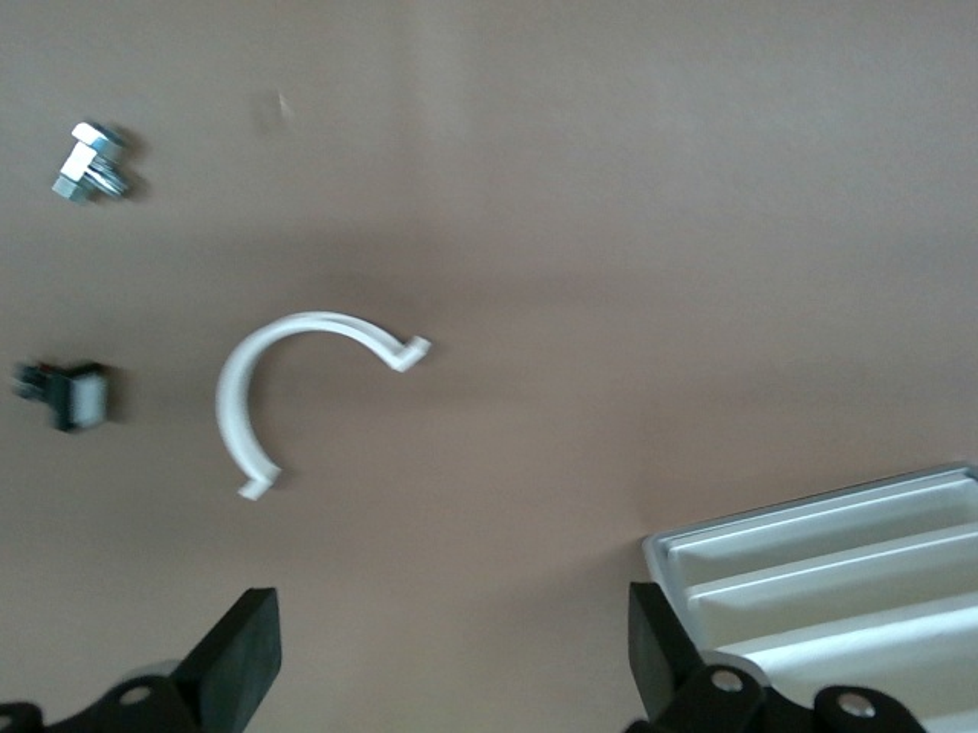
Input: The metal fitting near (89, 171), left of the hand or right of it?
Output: left
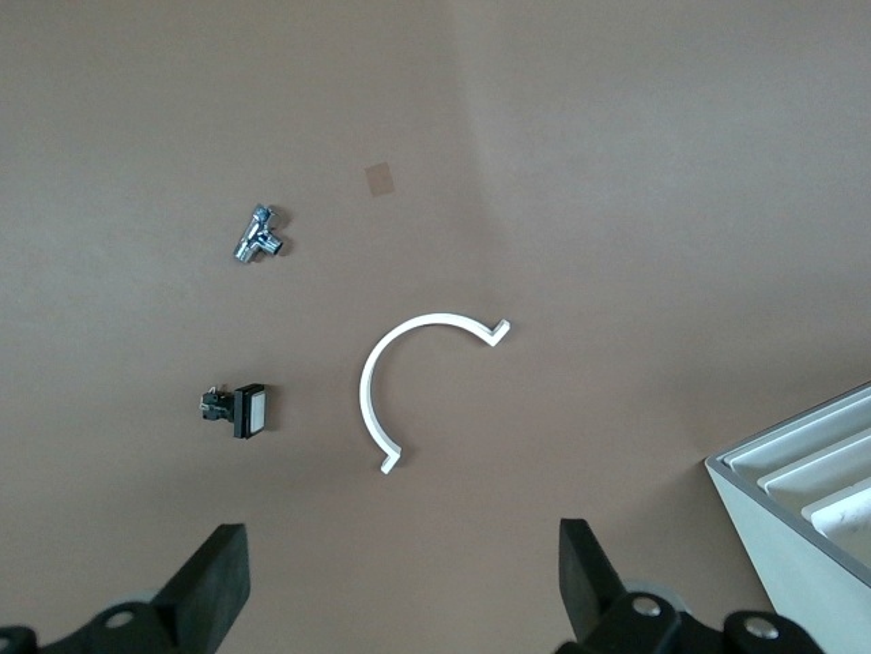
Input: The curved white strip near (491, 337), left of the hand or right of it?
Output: right
